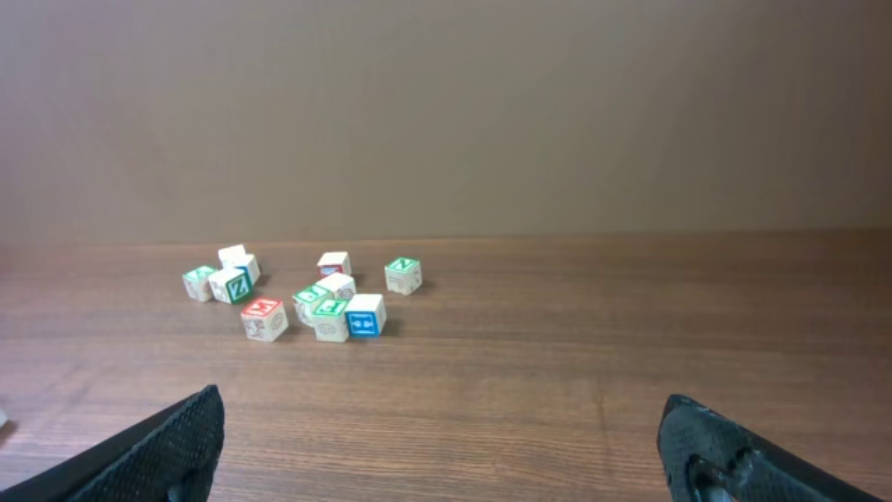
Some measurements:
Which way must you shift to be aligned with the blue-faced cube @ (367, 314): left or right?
Left
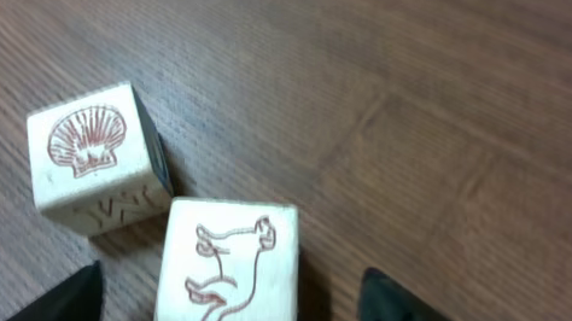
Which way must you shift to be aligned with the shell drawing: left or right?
Left
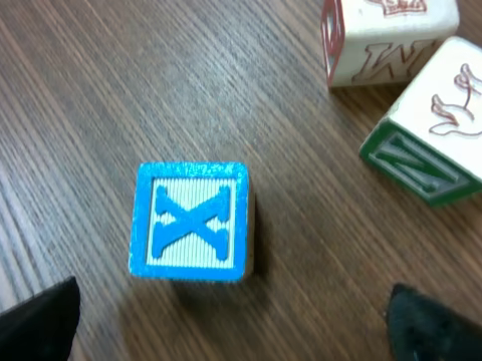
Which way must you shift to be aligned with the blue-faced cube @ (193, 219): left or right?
Left
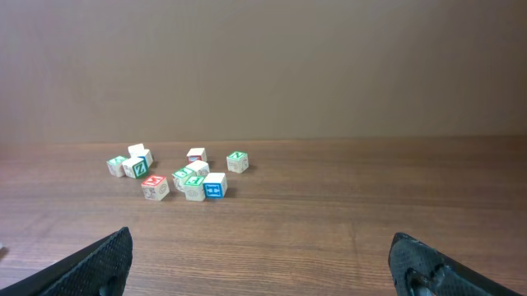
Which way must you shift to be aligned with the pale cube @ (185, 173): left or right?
Left
